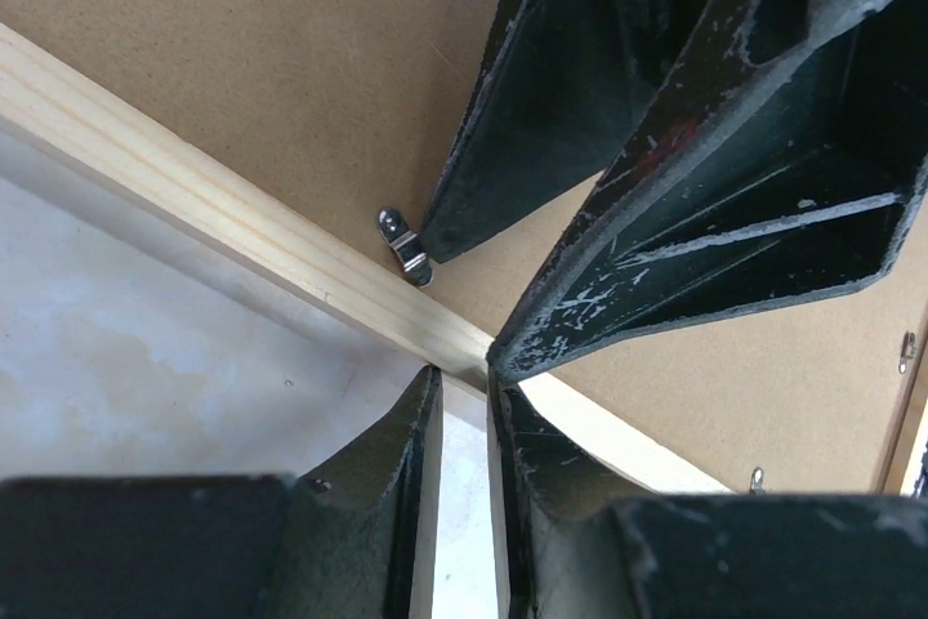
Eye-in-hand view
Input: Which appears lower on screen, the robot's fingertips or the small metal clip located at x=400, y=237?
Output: the robot's fingertips
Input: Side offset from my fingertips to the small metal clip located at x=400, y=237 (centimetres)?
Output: 1.7 centimetres to the left
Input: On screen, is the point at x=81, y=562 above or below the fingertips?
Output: below
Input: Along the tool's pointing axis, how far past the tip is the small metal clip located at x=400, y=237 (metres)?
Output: 0.027 metres
